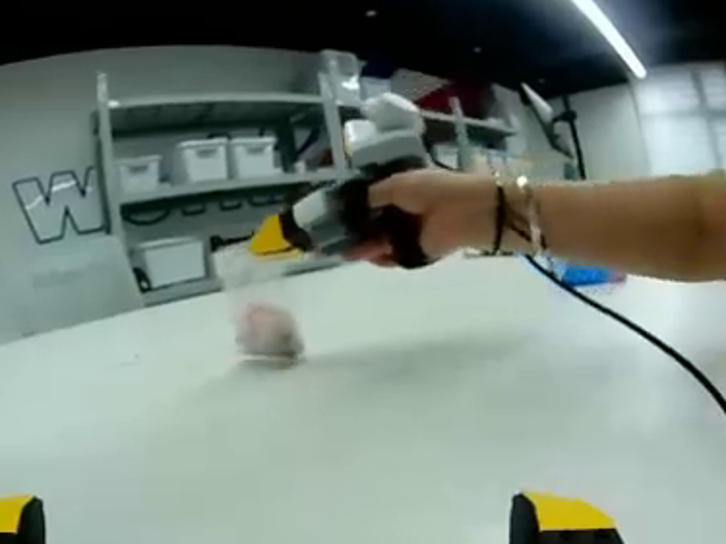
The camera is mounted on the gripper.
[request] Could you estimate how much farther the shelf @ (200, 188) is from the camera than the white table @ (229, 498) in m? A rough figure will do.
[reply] About 1.9 metres
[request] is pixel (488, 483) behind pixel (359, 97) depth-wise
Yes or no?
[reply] No
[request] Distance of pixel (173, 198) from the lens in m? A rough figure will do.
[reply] About 2.4 metres
